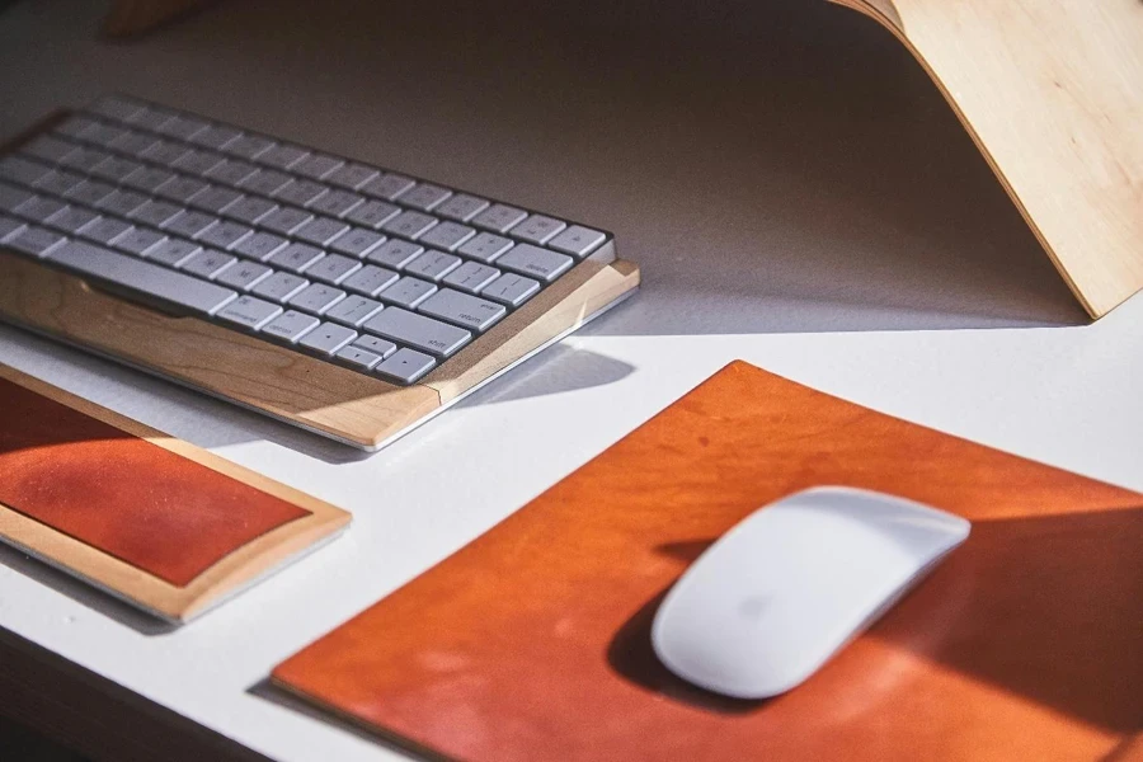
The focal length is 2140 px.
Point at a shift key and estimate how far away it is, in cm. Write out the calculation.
Position in the image: (418, 332)
Opposite edges: (368, 320), (466, 343)
Apparent size = sqrt((466 - 368)^2 + (343 - 320)^2) = 101 px
Physical size: about 3.7 cm
Distance from the camera = focal length * physical size / apparent size = 2140 * 3.7 / 101 = 78.4 cm
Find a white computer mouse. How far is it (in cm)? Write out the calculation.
Position in the image: (796, 586)
Opposite edges: (662, 659), (944, 512)
Apparent size = sqrt((944 - 662)^2 + (659 - 512)^2) = 318 px
Physical size: about 9.5 cm
Distance from the camera = focal length * physical size / apparent size = 2140 * 9.5 / 318 = 63.9 cm
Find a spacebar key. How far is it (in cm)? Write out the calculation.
Position in the image: (141, 277)
Opposite edges: (52, 252), (230, 300)
Apparent size = sqrt((230 - 52)^2 + (300 - 252)^2) = 184 px
Physical size: about 7.4 cm
Distance from the camera = focal length * physical size / apparent size = 2140 * 7.4 / 184 = 86.1 cm
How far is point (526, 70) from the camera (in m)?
1.039
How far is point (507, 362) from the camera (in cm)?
79.2
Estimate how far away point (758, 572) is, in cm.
64.1
